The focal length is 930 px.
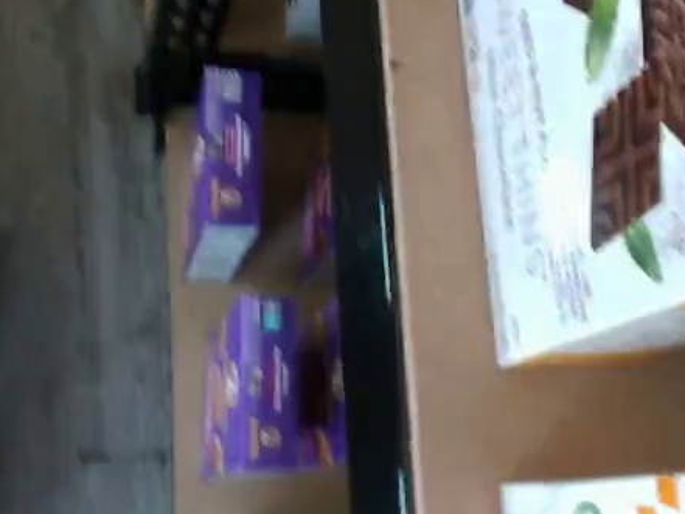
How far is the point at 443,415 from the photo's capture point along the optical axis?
0.945 ft

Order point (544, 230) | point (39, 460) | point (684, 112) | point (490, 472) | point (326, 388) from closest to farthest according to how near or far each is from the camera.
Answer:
point (684, 112), point (544, 230), point (490, 472), point (326, 388), point (39, 460)

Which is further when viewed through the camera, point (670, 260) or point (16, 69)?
point (16, 69)

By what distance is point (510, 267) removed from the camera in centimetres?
28.8

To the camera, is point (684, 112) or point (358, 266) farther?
point (358, 266)

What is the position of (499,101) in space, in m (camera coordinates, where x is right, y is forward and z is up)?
(0.050, 0.295, 0.049)

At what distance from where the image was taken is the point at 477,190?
12.30 inches

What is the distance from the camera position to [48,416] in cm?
95.2

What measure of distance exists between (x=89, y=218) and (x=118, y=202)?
0.035 metres

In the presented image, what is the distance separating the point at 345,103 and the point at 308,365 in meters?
0.550

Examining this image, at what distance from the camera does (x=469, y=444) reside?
0.943 feet

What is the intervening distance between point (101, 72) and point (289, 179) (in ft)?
0.808

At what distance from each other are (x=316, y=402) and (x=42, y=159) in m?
0.412

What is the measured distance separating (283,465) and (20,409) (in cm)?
35.0

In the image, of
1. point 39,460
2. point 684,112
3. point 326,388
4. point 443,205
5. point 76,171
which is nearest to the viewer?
point 684,112

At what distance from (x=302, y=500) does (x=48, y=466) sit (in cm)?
24.9

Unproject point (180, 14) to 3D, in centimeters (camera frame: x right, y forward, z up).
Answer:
(-14.4, 86.2, 21.7)

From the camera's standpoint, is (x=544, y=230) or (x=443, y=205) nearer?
(x=544, y=230)

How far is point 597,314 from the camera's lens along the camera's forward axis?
9.38 inches

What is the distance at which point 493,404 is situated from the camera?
11.53 inches

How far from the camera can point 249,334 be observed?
74.4 cm

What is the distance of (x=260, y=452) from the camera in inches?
28.38

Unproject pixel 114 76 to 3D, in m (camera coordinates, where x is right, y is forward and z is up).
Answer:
(-0.252, 1.072, 0.199)
